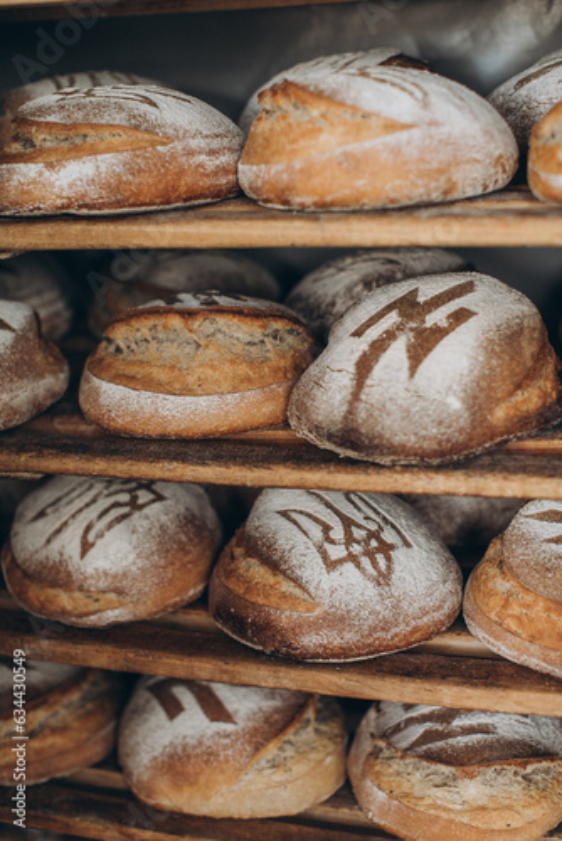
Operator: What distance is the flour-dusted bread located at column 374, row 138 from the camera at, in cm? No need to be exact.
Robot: 94 cm from the camera.
